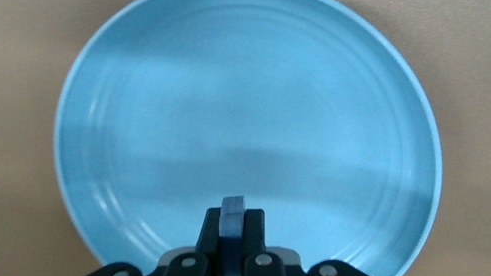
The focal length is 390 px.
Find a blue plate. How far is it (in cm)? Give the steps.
Location: (231, 85)
Edge pixels: (57, 117), (437, 135)
Size in the image = √((437 - 57)² + (135 - 117)²) = 380 px
Physical size ≈ 18.8 cm
Depth = focal length · physical size / size in the image = 390 · 18.8 / 380 = 19.3 cm
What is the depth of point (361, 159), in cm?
20.4
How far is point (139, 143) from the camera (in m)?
0.22
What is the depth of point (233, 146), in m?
0.21
